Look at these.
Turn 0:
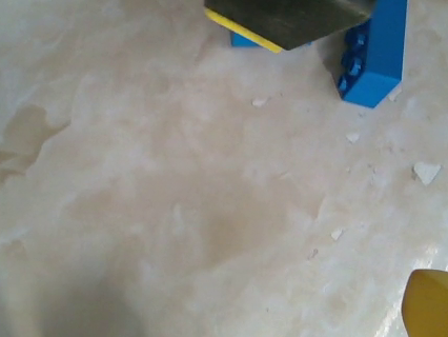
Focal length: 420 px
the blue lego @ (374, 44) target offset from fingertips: right by 92 millimeters / up by 22 millimeters / forward by 145 millimeters
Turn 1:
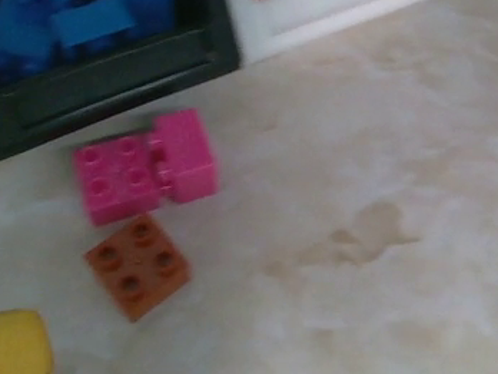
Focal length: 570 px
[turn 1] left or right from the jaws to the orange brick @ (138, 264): left
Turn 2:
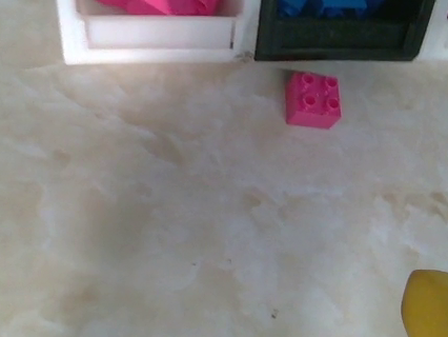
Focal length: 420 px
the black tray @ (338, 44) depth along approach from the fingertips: 207 millimeters
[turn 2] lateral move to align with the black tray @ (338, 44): right by 94 millimeters
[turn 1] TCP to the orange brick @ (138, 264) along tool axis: 115 millimeters
